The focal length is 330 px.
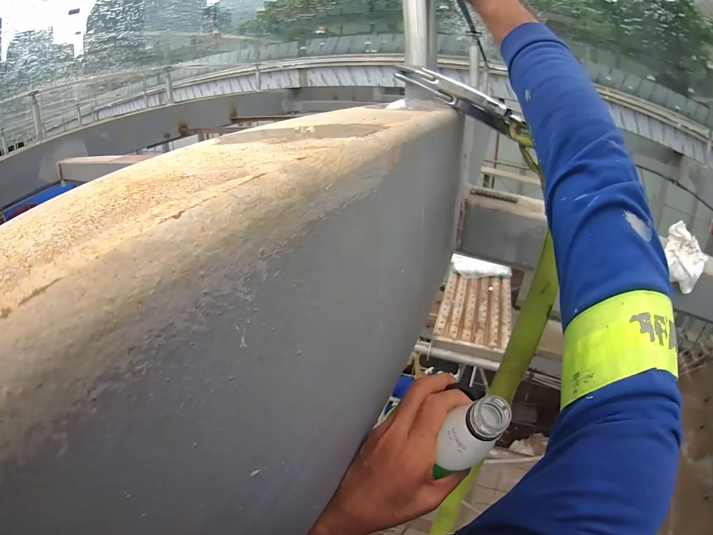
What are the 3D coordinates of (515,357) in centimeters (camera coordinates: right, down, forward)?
(23.9, 13.2, 44.2)

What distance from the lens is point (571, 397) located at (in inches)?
6.42

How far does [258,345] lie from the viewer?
0.290 ft

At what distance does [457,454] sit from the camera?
0.653ft

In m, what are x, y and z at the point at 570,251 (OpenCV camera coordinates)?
(0.143, -0.010, 0.187)

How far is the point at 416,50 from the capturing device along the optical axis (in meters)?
0.37

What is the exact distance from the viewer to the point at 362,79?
2634mm

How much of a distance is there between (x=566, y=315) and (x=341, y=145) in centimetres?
17.8

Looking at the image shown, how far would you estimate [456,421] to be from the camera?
0.21m

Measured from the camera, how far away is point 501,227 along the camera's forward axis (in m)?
0.51

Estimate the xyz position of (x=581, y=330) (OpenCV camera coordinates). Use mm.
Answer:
(141, 39, 169)

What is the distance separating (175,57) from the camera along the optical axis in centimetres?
156.2

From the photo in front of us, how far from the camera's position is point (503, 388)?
17.95 inches
